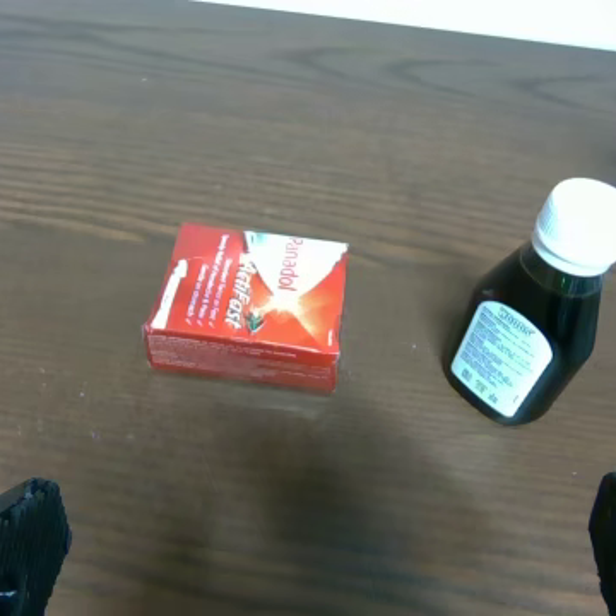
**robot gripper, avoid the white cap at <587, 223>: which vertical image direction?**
down

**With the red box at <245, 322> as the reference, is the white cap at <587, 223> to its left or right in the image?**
right

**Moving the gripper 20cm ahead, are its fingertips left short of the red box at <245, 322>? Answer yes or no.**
no

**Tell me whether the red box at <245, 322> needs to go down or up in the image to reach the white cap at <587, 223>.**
up

